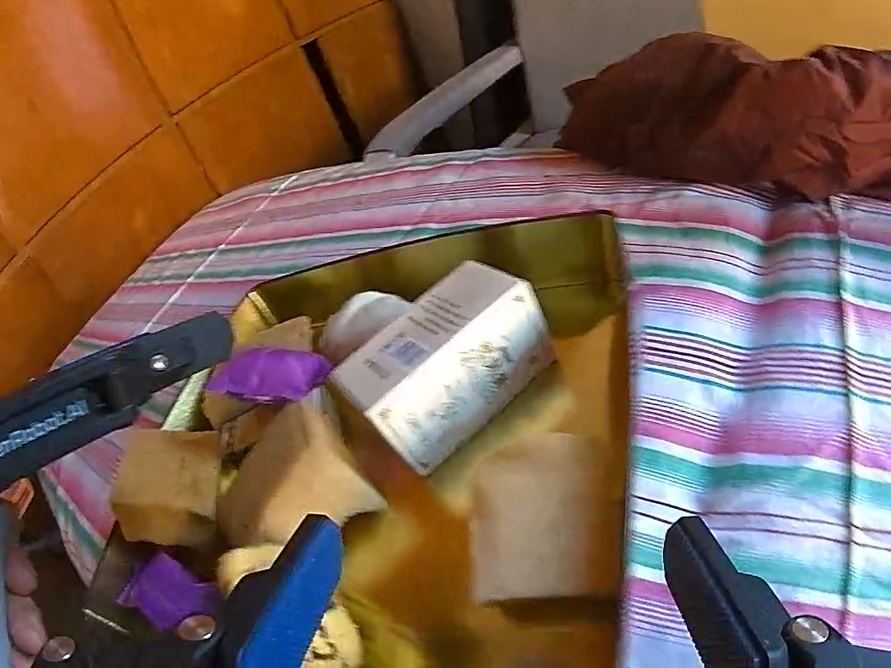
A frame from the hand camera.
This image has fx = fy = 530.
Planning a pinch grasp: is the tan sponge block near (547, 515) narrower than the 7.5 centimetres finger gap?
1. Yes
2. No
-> 1
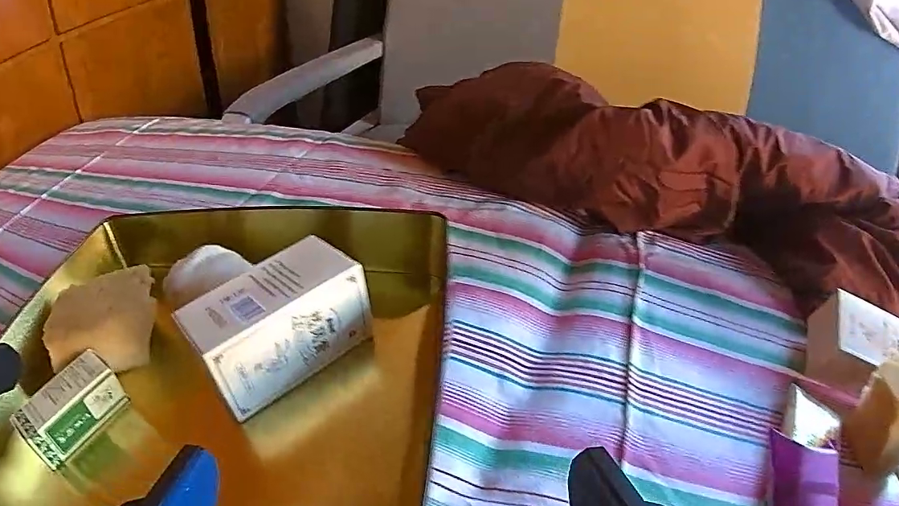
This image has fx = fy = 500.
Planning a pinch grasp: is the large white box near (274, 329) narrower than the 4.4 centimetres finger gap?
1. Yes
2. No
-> 2
